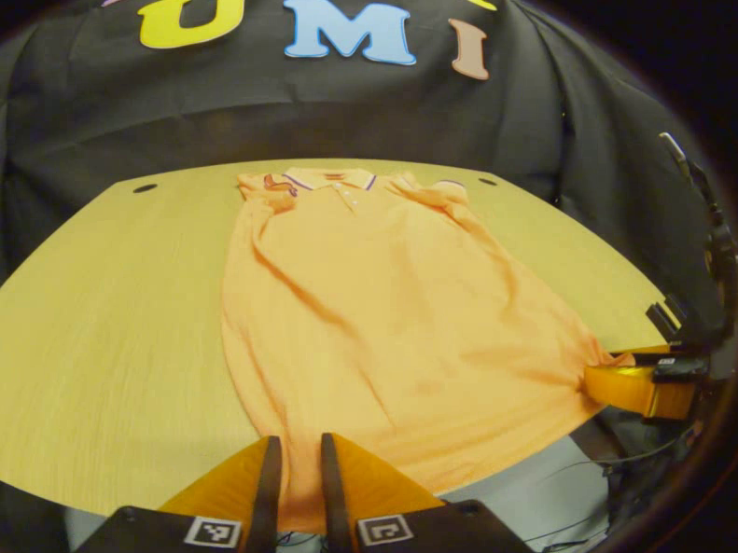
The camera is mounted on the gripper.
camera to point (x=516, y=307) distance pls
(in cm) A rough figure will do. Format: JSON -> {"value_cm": 28}
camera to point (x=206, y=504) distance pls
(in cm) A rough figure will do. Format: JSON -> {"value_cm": 6}
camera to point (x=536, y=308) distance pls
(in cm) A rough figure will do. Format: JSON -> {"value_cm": 28}
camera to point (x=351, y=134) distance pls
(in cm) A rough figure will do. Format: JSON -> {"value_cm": 79}
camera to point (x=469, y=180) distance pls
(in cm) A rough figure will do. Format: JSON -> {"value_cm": 77}
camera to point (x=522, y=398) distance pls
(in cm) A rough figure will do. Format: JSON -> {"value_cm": 19}
